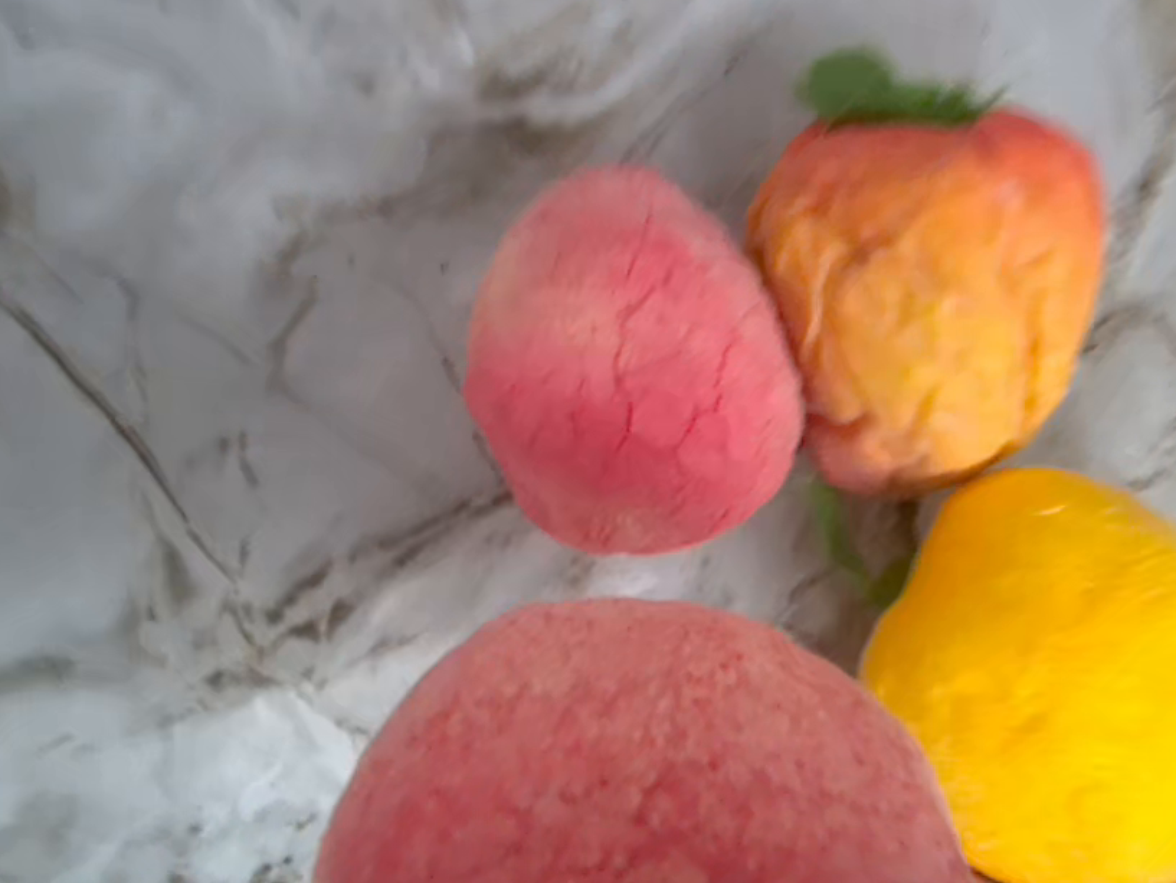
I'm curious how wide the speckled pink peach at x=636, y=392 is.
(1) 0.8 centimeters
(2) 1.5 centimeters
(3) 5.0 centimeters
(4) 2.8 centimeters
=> (3)
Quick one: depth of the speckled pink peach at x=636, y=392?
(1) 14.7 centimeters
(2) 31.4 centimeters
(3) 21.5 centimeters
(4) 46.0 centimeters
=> (1)
